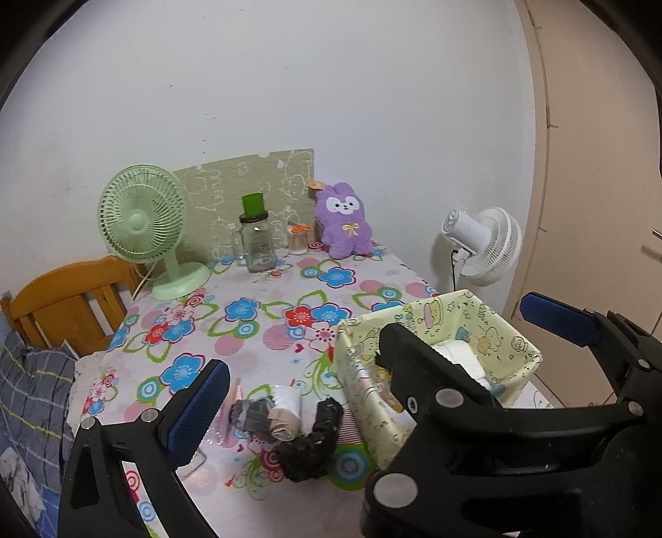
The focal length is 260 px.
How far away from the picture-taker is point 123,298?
62.4 centimetres

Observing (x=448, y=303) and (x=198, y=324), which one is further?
(x=198, y=324)

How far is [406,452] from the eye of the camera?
4.6 cm

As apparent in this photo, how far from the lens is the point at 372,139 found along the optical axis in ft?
2.15

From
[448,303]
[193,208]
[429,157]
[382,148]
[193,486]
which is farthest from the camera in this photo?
[429,157]

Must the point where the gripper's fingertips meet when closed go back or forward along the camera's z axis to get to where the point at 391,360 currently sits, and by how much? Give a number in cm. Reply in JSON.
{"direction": "back", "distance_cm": 4.1}

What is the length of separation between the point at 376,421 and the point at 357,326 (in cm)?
11.9

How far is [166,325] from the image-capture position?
435 mm

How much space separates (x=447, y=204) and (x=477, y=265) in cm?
26.2

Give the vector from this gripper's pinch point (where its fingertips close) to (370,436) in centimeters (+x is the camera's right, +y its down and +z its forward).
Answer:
(3.4, 10.4, 7.9)

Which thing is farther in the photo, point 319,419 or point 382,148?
point 382,148

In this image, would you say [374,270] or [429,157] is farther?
[429,157]

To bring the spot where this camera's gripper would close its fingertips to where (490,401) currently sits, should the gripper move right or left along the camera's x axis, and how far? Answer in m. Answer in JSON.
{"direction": "right", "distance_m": 0.043}

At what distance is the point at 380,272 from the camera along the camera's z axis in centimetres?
57.9

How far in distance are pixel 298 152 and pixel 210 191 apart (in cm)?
26.2

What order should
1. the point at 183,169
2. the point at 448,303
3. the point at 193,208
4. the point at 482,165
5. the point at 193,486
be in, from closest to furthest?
the point at 193,486 < the point at 448,303 < the point at 183,169 < the point at 193,208 < the point at 482,165

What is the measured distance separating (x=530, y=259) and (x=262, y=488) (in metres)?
1.37

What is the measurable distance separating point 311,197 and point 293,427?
2.046 feet

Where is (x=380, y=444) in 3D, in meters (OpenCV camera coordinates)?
(0.039, 0.131, 0.185)

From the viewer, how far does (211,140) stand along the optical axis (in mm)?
530

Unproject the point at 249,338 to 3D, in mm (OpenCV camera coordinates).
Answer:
(-140, 83, 404)

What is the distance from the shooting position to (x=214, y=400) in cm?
9.0

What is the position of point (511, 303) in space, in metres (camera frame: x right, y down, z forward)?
(0.988, 0.077, 1.166)

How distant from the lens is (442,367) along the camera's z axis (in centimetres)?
6.8

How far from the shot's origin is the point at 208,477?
200mm

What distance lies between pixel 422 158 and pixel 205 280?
754 mm

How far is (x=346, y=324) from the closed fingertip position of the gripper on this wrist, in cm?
14.7
